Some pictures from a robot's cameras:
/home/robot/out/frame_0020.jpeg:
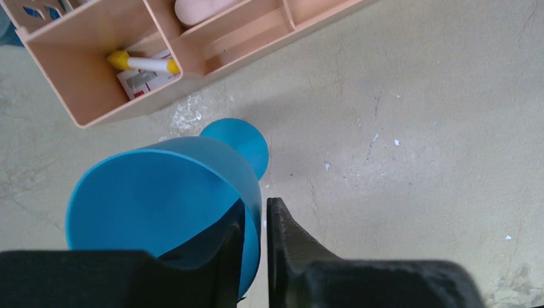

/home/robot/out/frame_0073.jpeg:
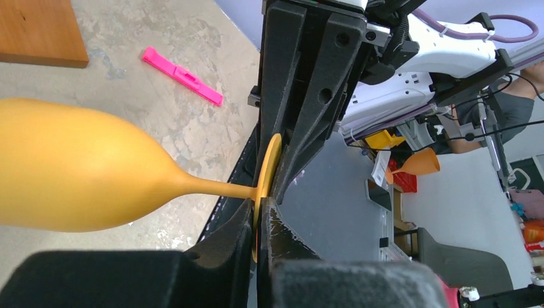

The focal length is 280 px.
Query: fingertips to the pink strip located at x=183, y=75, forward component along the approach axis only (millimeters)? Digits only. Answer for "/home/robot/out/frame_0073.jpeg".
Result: 362
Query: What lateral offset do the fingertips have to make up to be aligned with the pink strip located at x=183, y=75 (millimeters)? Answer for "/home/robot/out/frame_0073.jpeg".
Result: left by 160
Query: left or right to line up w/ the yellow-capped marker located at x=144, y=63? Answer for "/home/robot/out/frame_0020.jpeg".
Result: left
